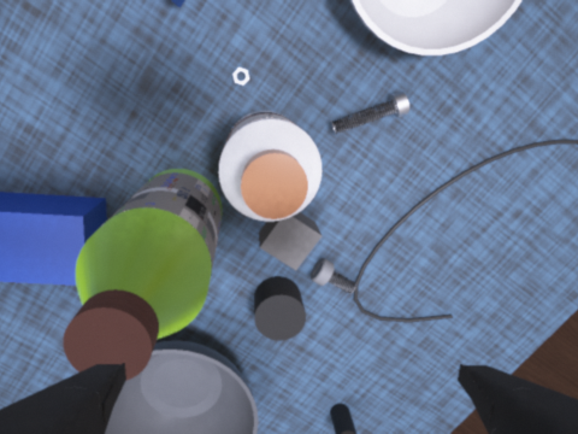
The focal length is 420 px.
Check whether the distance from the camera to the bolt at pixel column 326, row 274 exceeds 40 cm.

no

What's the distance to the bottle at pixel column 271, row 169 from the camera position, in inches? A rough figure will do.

about 7 in

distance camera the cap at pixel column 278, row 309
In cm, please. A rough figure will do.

about 30 cm

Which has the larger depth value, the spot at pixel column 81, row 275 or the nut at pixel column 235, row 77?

the nut at pixel column 235, row 77

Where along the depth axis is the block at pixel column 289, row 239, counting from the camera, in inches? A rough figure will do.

about 11 in

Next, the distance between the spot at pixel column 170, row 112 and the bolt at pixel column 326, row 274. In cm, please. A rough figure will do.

about 16 cm

